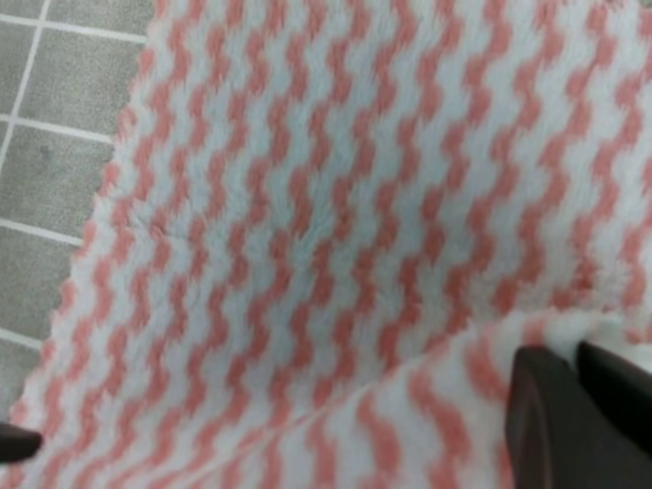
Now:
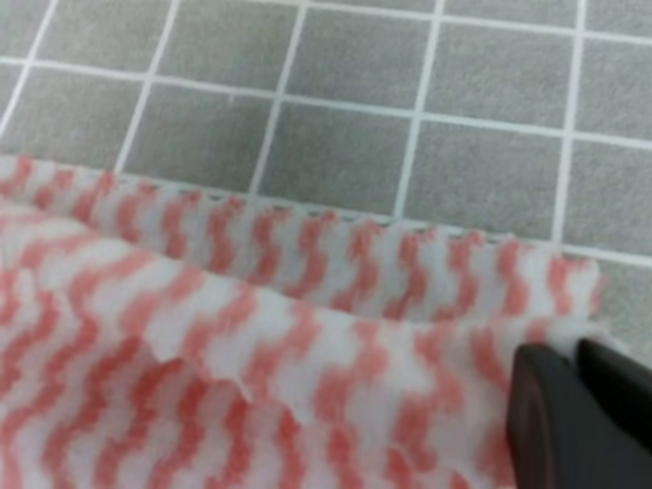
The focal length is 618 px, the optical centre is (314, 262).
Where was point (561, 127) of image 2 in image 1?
out of view
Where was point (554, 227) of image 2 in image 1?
out of view
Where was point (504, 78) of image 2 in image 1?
out of view
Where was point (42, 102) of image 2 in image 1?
out of view
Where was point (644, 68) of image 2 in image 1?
out of view
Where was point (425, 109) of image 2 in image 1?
out of view
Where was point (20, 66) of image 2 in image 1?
out of view
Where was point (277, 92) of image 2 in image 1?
out of view
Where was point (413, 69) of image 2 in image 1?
out of view
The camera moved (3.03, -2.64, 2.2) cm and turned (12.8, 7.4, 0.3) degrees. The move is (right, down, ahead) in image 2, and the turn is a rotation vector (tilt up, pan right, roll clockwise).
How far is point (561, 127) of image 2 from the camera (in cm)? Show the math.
Match in image 1: out of view, so can't triangulate
Estimated depth ~ 20.2 cm
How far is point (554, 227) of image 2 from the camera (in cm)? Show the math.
Match in image 1: out of view, so can't triangulate
Estimated depth ~ 19.1 cm
